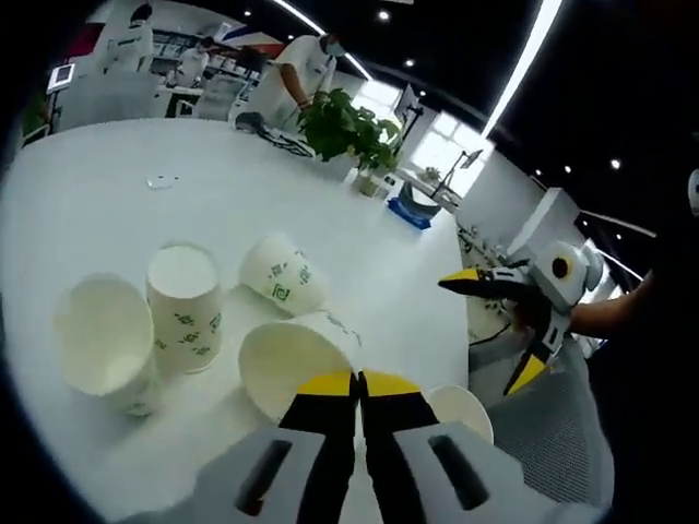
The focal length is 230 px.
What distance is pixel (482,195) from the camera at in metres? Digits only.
4.6
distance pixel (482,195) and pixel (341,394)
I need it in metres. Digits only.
5.6
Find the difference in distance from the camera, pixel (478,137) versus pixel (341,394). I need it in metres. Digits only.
4.2
